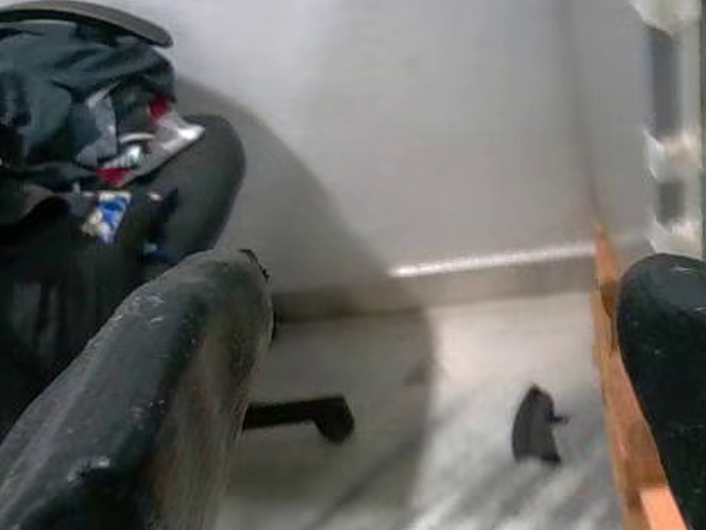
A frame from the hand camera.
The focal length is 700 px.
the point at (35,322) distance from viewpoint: 64.8 centimetres
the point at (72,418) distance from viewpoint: 6.3 centimetres
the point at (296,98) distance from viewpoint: 102.8 centimetres
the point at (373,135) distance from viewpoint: 104.0 centimetres
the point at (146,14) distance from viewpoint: 99.3 centimetres
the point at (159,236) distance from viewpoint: 78.1 centimetres
